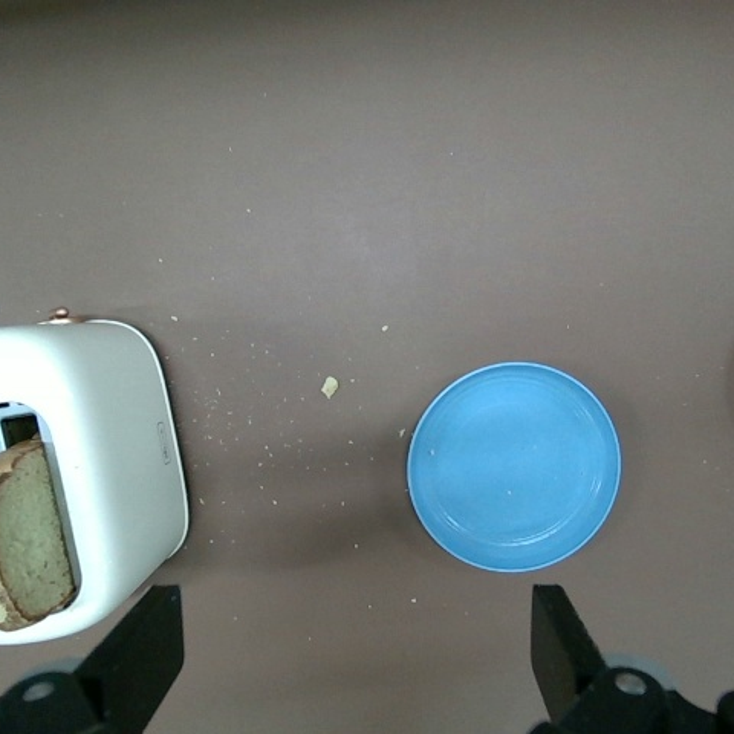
[request] If I poke the toaster at <74, 381> on its right side, will it slide toward the centre of the photo?
[reply] no
[request] Pushing it away from the image centre, which direction does the toaster at <74, 381> go: right or left?
[reply] left
[request] Before grasping, the arm should get the slice at <9, 520> into the image centre. Should the camera yaw left or right?
[reply] left
